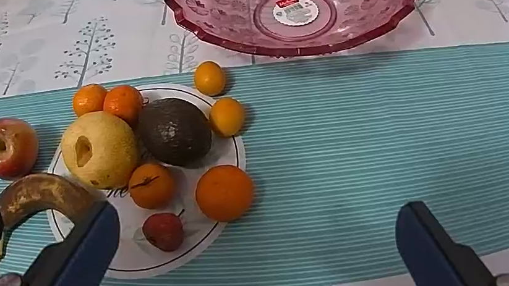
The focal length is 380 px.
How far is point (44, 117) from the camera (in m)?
0.39
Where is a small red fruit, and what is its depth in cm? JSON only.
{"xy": [164, 231], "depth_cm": 27.0}
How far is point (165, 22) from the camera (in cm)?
46.6
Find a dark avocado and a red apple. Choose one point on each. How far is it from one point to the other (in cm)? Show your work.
Dark avocado: pixel (174, 132), depth ≈ 30.7 cm
Red apple: pixel (9, 147), depth ≈ 31.3 cm
Difference in the image plane ≈ 17.7 cm
Depth difference = 31.3 − 30.7 = 0.6 cm
Total distance = √(difference in the image plane² + depth difference²) = √(17.7² + 0.6²) = 17.7 cm
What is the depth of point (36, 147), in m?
0.34
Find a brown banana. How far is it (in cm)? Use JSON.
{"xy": [43, 197], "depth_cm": 29.9}
